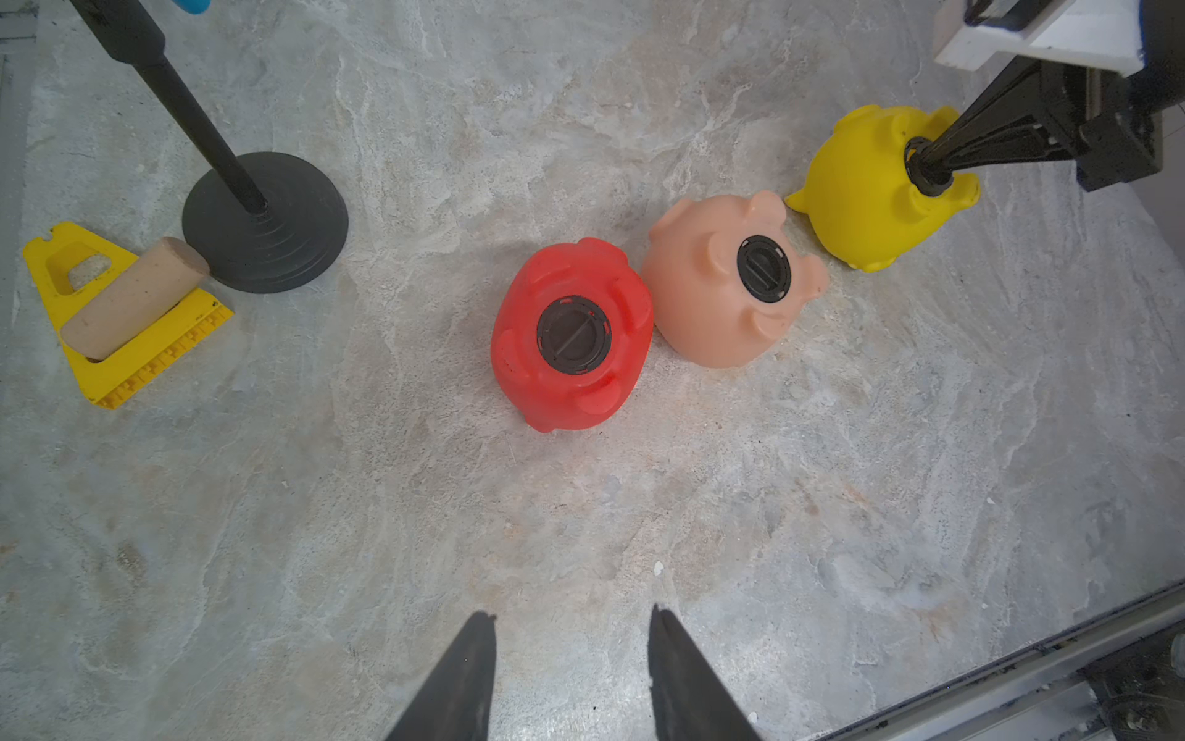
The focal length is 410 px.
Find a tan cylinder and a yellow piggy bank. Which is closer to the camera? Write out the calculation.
Tan cylinder: pixel (170, 268), depth ≈ 26.3 cm
Yellow piggy bank: pixel (870, 212), depth ≈ 34.8 cm
Compare the depths: 26.3 < 34.8
Closer to the camera: tan cylinder
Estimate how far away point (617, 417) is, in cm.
32.2
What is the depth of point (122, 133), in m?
0.329
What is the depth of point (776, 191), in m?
0.406
